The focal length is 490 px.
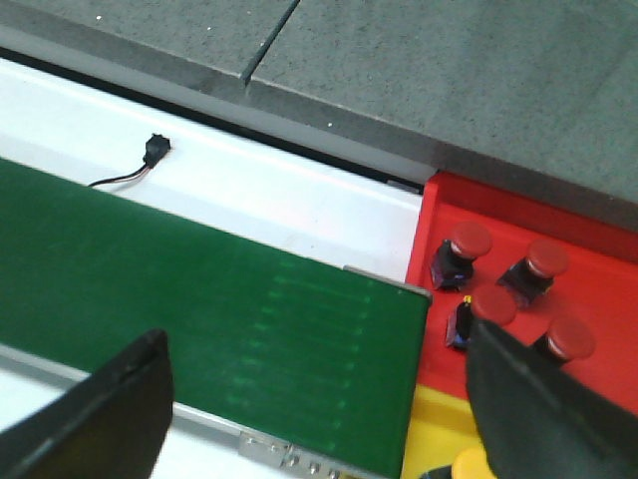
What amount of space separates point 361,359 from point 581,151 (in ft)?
1.084

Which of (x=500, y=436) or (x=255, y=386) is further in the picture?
(x=255, y=386)

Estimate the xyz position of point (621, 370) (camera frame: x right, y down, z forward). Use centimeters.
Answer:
(29.1, 13.6, 47.1)

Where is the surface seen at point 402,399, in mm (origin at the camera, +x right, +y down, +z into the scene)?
(63, 124, 357)

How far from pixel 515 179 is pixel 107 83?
47.9 centimetres

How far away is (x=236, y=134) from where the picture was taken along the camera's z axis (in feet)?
1.937

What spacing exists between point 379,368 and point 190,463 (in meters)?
0.161

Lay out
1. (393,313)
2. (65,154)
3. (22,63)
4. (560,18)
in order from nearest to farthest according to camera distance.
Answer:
(393,313)
(65,154)
(22,63)
(560,18)

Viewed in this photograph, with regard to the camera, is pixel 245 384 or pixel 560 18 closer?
pixel 245 384

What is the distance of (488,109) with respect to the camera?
0.531 m

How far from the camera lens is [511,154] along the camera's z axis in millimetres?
493

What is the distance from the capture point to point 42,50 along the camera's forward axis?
0.580 metres

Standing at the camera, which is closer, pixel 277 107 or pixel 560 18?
pixel 277 107

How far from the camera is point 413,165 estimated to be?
54.5 centimetres

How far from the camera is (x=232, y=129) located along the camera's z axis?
0.588m

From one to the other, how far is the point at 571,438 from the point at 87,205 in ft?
1.362

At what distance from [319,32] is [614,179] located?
13.78 inches

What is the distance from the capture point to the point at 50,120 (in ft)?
1.866

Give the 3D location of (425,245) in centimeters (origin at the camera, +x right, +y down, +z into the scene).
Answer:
(10.8, 1.8, 48.7)

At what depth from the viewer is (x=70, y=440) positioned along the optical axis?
0.072 m

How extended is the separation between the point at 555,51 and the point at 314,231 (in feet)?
1.278

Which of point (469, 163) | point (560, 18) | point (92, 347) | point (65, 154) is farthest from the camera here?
point (560, 18)

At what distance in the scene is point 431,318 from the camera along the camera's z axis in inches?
18.59
